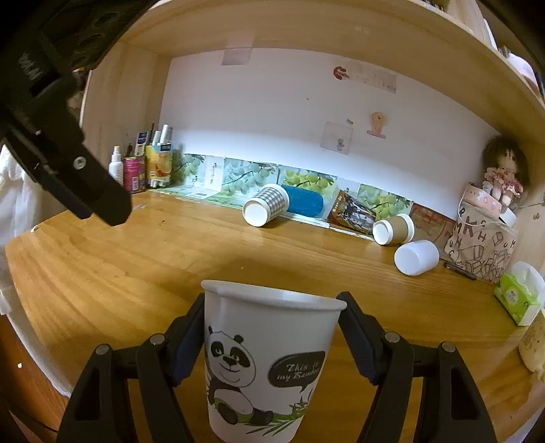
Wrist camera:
[request] Would the white paper cup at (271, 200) fit inside a box that only just holds the dark speech bubble?
A. yes
B. no
[reply] B
[request] If two balls were rolled at equal speed straight from the camera, one to the white paper cup and one to the dark speech bubble, which object would be hit first, the white paper cup or the dark speech bubble?
A. the dark speech bubble
B. the white paper cup
[reply] A
[request] If your backpack had only a little room left, which would be harder to squeeze in: the white paper cup or the dark speech bubble?
A. the dark speech bubble
B. the white paper cup
[reply] B
[request] In a y-up frame laid over the photo, is the y component of the offset vector from the white paper cup toward the dark speech bubble positive or negative?
A. negative
B. positive
[reply] A
[request] In OpenGL-style texture coordinates with v = 0 at the bottom of the image, which has the smaller v, the dark speech bubble or the white paper cup?
A. the dark speech bubble
B. the white paper cup
[reply] A
[request] Would the white paper cup lead if the white paper cup and the dark speech bubble got reeled in toward the camera together?
A. no
B. yes
[reply] A
